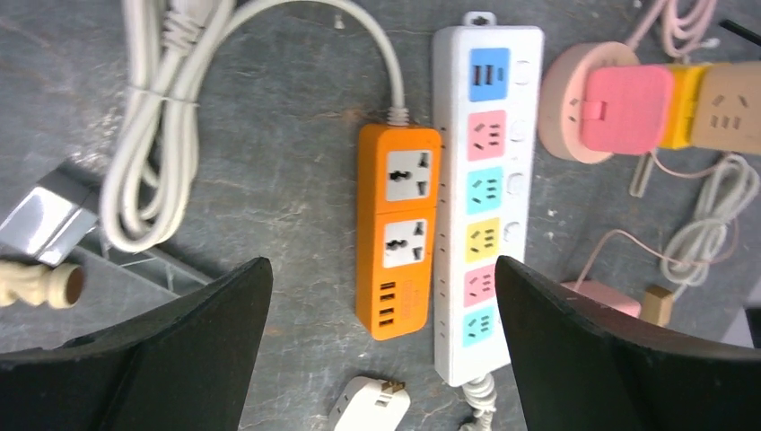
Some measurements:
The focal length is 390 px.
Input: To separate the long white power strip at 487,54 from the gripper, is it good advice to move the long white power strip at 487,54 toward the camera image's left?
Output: no
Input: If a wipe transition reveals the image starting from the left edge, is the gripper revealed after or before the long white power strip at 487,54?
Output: before
